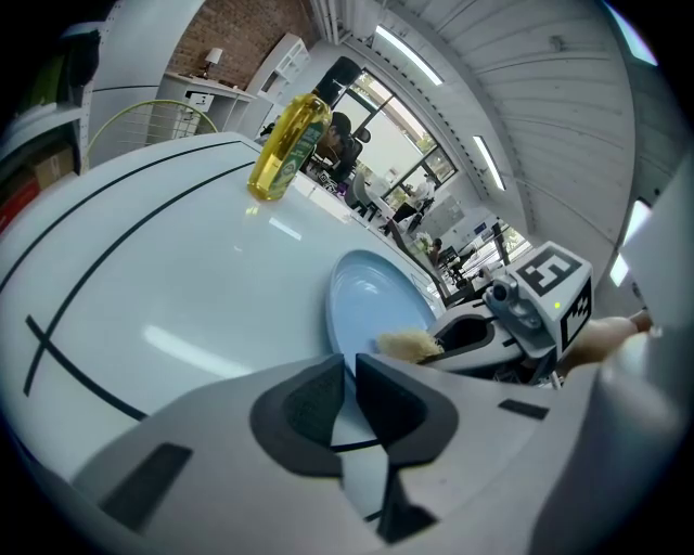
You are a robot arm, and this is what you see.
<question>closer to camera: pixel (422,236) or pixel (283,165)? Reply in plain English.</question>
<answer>It's pixel (283,165).</answer>
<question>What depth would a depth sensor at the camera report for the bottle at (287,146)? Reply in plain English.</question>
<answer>It's roughly 16.0 centimetres from the lens.</answer>
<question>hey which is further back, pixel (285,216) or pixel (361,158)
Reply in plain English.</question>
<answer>Pixel (361,158), I'd say.</answer>
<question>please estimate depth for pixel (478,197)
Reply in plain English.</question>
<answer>Estimated at 370.9 centimetres.</answer>
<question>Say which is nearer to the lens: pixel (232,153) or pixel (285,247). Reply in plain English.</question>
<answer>Pixel (285,247), by the look of it.</answer>
